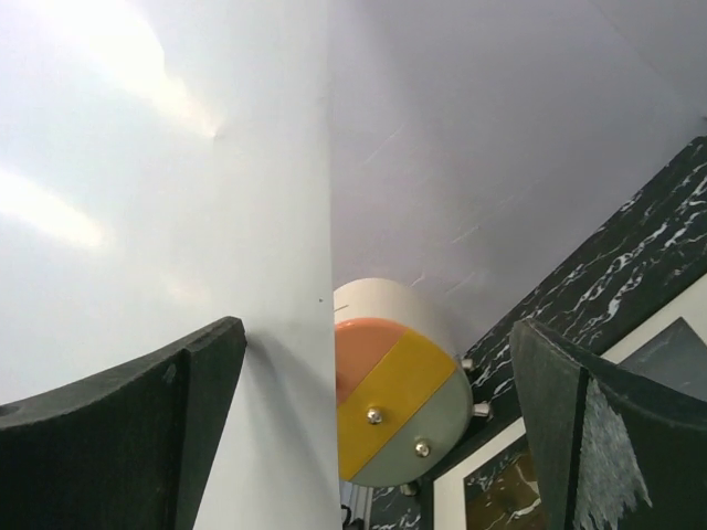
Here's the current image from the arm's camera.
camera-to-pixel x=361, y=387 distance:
587 millimeters
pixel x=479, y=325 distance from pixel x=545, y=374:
726 millimeters
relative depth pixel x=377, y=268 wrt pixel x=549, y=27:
167 millimeters
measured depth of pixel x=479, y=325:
810 millimeters
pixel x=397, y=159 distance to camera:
730 millimeters
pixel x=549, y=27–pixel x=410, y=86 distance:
206 millimeters
